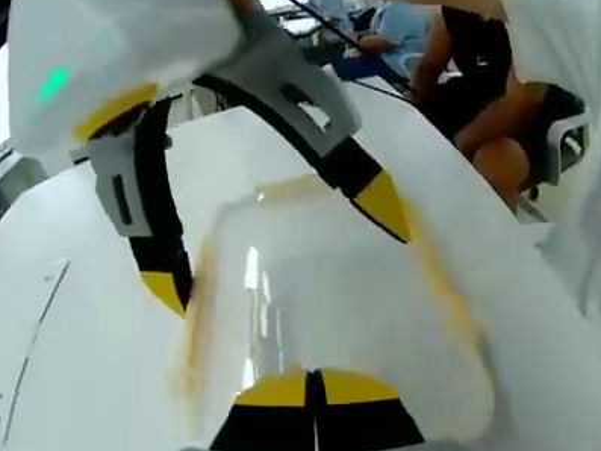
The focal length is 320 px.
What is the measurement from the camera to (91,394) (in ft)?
0.676

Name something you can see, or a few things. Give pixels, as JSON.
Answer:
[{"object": "clear plastic storage box", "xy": [332, 314]}, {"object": "white round table", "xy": [29, 359]}]

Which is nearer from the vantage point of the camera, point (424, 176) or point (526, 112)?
point (424, 176)

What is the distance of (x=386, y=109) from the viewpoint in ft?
1.579

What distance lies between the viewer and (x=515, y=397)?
14.1 cm

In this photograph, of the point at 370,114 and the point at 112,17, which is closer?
the point at 112,17

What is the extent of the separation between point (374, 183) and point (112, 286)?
0.307 meters

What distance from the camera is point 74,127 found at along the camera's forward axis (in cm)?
5.5

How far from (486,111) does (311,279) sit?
660 millimetres

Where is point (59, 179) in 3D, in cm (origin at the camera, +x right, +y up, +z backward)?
(-67.8, 12.6, -70.6)

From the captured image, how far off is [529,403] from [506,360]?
3.5cm

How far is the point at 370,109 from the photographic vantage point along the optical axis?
49.4cm

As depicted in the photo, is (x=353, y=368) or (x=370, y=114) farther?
(x=370, y=114)

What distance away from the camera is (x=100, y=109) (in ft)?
0.180

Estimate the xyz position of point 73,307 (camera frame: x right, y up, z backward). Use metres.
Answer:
(-0.265, -0.097, -0.295)

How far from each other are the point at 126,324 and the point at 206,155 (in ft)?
1.040

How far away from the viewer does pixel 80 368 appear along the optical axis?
22.9 centimetres

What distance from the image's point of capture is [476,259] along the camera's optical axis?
0.228 metres
